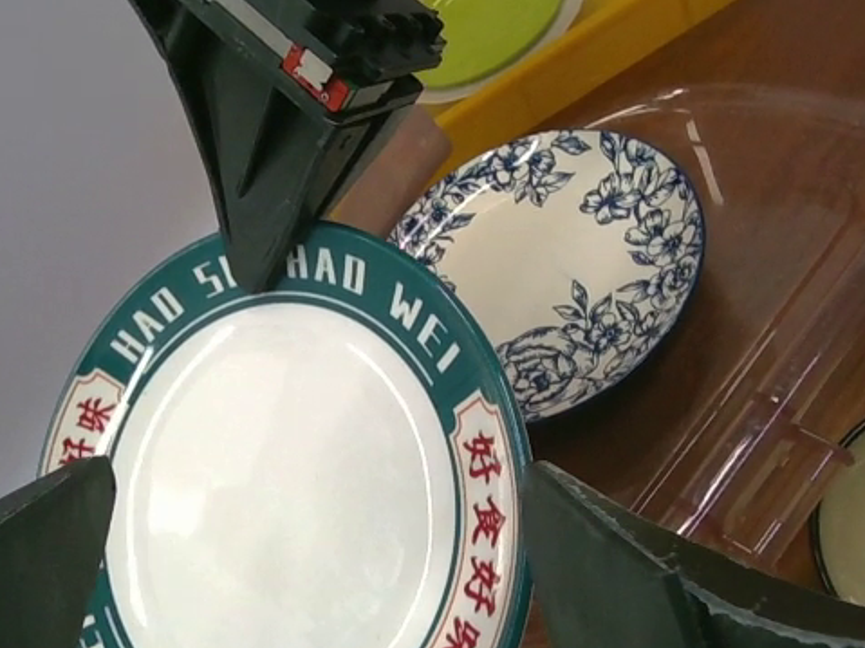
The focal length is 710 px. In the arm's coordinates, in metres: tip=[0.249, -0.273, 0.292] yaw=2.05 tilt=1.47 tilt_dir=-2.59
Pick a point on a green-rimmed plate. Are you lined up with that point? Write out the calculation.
Green-rimmed plate: pixel (307, 618)
Going straight down, the gripper lands at: (460, 573)
Offset right in the picture: about -0.058 m
Offset up in the picture: about -0.003 m
Picture right, in the arm's axes = (cos(yaw), sin(yaw)) = (cos(2.05), sin(2.05)) = (-0.461, 0.887)
Picture up, in the arm's axes = (-sin(yaw), cos(yaw)) = (-0.887, -0.461)
Move = offset right * picture right + offset up * picture up = -0.058 * (-0.461, 0.887) + (-0.003) * (-0.887, -0.461) = (0.029, -0.050) m
Goal = tip + move = (0.249, -0.273) + (0.029, -0.050) = (0.278, -0.323) m
Length of the move = sqrt(0.029^2 + (-0.050)^2) = 0.058 m
Lined up (within 0.02 m)? 0.058 >= 0.02, so no
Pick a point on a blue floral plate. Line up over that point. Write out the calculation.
Blue floral plate: pixel (567, 235)
Going straight down, the gripper lands at: (460, 573)
Offset right in the picture: about 0.027 m
Offset up in the picture: about 0.250 m
Picture right, in the arm's axes = (cos(yaw), sin(yaw)) = (cos(2.05), sin(2.05)) = (-0.461, 0.887)
Picture up, in the arm's axes = (-sin(yaw), cos(yaw)) = (-0.887, -0.461)
Move = offset right * picture right + offset up * picture up = 0.027 * (-0.461, 0.887) + 0.250 * (-0.887, -0.461) = (-0.234, -0.091) m
Goal = tip + move = (0.249, -0.273) + (-0.234, -0.091) = (0.015, -0.364) m
Length of the move = sqrt((-0.234)^2 + (-0.091)^2) = 0.251 m
Lined up before the move (within 0.02 m)? 0.251 >= 0.02, so no
